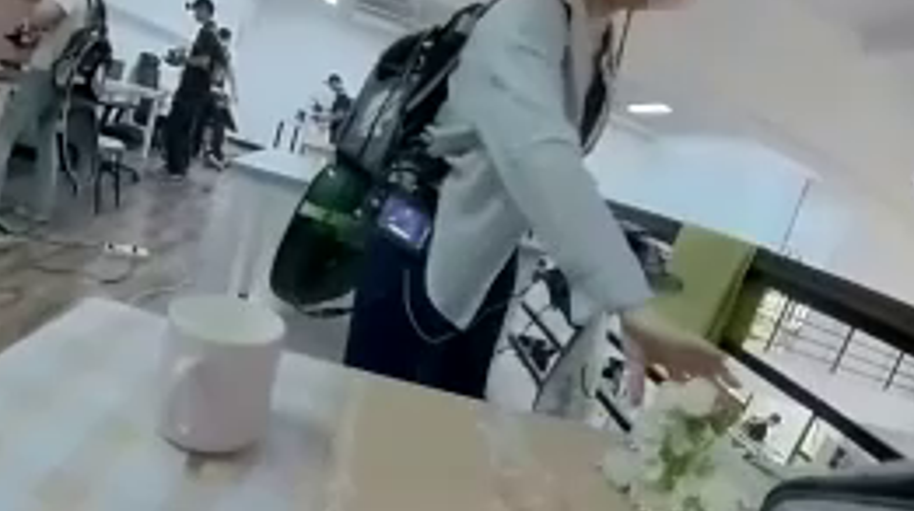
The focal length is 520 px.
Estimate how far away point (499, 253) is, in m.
0.836
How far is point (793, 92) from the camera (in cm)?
400.5
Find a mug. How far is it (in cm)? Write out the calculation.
Pixel: (225, 372)
Edges: (167, 373), (275, 379)
Apparent size = sqrt((275 - 167)**2 + (379 - 373)**2) = 108 px
Actual size ~ 7.0 cm
Distance from the camera = focal length * actual size / apparent size = 520 * 7.0 / 108 = 33.7 cm
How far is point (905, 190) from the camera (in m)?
4.410
